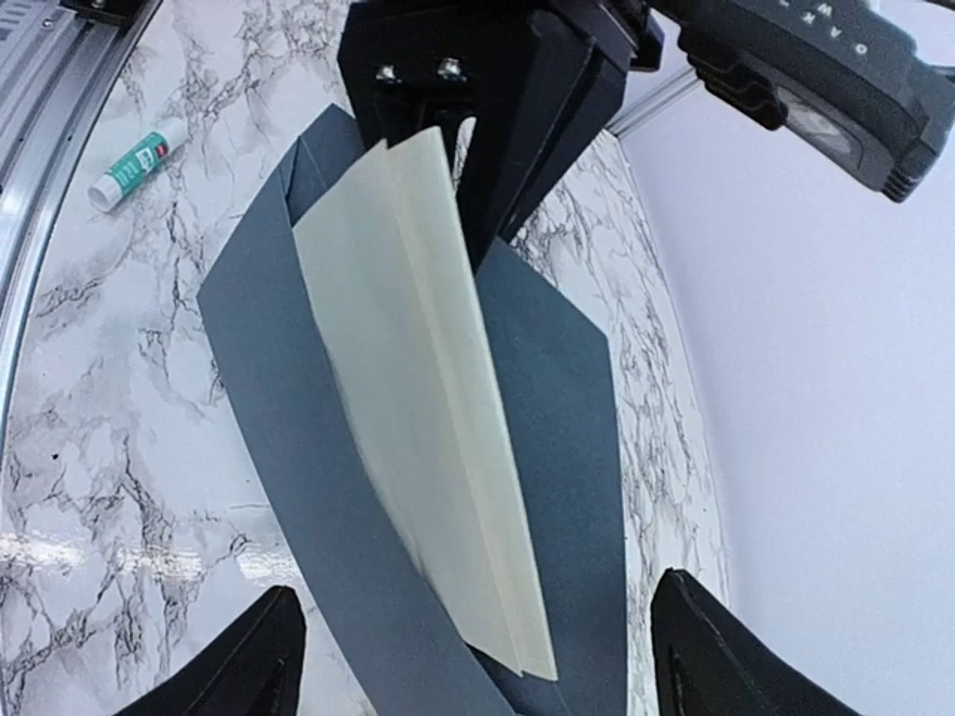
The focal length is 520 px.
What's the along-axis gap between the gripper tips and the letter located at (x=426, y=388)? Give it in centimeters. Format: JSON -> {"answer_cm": 3.9}
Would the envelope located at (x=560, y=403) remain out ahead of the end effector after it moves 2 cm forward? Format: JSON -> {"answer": true}
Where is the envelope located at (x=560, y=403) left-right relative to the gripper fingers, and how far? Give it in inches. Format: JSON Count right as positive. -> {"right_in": 0.8}
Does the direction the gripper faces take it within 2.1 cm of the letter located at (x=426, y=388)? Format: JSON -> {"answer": false}
